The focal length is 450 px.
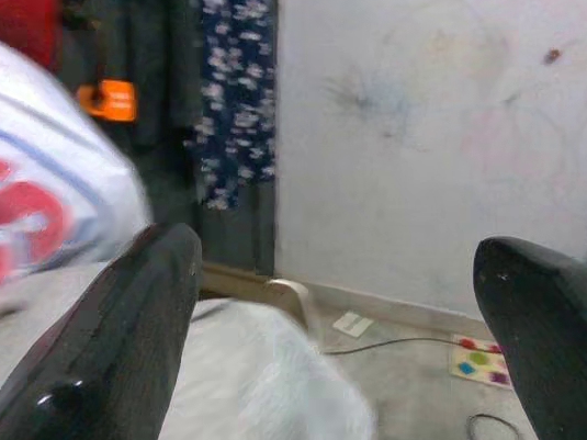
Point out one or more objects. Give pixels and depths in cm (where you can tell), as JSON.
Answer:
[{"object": "small coloured toy", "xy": [482, 361], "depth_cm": 124.3}, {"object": "white wall", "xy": [439, 124]}, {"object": "dark patterned cloth", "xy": [236, 81], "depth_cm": 99.8}]

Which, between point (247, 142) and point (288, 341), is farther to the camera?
point (247, 142)

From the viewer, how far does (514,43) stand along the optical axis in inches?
43.22

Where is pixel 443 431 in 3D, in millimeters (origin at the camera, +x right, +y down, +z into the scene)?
(353, 497, 1022)

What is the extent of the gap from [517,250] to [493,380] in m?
1.269

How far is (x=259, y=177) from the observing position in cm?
115.2

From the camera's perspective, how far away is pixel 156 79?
0.841 m

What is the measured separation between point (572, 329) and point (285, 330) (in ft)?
0.771

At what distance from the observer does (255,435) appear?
0.219m

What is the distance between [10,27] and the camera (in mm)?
358

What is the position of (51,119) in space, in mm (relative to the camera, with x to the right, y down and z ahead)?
(-173, -72, 323)

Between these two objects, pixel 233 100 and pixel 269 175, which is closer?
pixel 233 100

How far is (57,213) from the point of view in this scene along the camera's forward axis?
0.891ft

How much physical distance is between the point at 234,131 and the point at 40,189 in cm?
73.8

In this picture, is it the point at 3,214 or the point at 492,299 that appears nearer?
the point at 492,299

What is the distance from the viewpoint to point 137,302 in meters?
0.069

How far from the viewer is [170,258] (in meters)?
0.083

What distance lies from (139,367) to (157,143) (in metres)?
0.874
